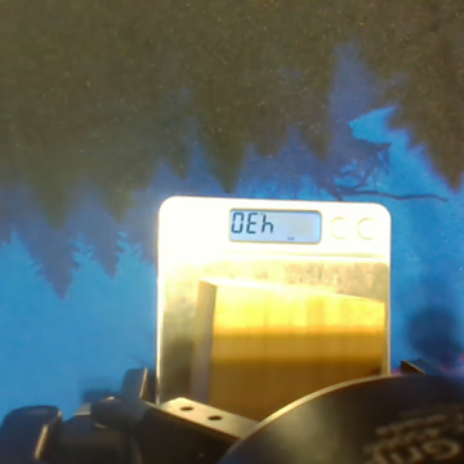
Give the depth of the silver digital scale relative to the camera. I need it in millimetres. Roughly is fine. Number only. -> 180
